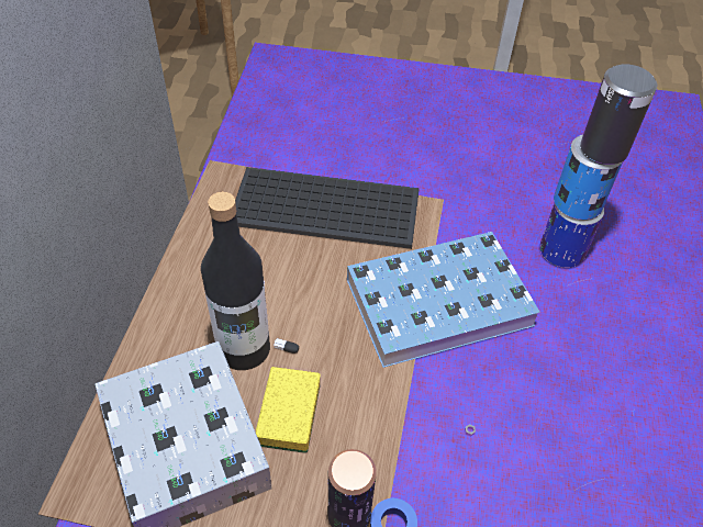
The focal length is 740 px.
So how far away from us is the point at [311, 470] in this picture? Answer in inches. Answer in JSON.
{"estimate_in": 37.4}
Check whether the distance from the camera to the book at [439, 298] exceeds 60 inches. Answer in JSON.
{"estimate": false}
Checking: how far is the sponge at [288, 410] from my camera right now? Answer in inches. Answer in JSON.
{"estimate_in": 38.2}
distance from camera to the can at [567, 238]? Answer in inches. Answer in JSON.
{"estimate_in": 44.3}
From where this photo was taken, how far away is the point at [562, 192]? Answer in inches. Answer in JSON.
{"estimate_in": 42.5}
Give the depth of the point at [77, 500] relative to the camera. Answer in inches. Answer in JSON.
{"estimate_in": 36.0}
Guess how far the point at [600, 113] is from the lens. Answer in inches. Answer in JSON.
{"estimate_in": 37.9}
